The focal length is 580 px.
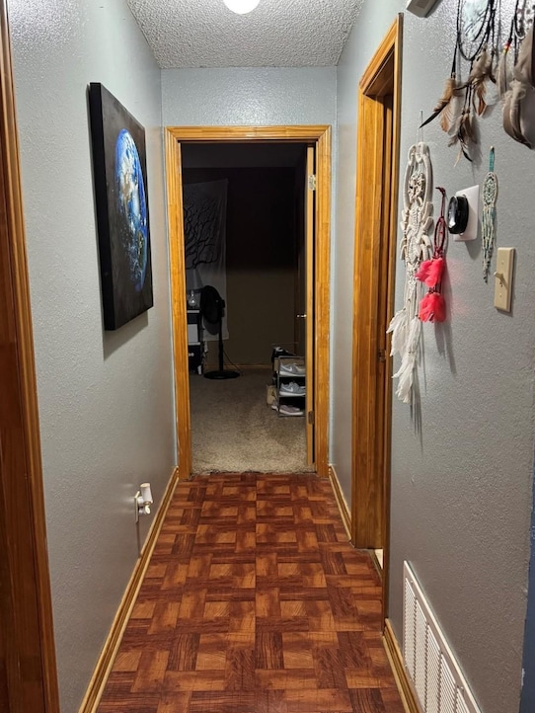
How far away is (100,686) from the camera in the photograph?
1.81m

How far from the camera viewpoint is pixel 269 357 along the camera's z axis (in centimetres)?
670

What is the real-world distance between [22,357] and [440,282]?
0.99 metres

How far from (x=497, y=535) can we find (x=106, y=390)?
4.38 ft

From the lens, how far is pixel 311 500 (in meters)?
3.25

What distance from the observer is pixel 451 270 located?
1346 mm

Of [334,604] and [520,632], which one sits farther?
[334,604]

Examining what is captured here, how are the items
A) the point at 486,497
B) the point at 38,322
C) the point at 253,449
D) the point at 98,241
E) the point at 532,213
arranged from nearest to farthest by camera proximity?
1. the point at 532,213
2. the point at 486,497
3. the point at 38,322
4. the point at 98,241
5. the point at 253,449

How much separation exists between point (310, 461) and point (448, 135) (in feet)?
8.73

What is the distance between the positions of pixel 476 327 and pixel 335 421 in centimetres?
229

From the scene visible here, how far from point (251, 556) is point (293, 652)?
0.67 meters

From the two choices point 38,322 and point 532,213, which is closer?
point 532,213

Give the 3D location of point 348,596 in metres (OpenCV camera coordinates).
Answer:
(0.33, 0.97, 2.33)

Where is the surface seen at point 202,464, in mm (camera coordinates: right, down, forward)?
(-422, 705, 3770)

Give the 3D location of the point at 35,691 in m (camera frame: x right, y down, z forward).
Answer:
(-0.56, 0.80, 1.39)

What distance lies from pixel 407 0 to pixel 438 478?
1270mm

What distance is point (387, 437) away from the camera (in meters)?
2.01

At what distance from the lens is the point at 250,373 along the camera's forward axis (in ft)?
21.0

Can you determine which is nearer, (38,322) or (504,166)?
(504,166)

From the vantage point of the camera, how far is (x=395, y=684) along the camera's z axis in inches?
73.2

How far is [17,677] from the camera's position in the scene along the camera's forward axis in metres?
1.38

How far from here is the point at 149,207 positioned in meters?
2.75

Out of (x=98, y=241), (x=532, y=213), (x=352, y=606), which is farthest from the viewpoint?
(x=352, y=606)
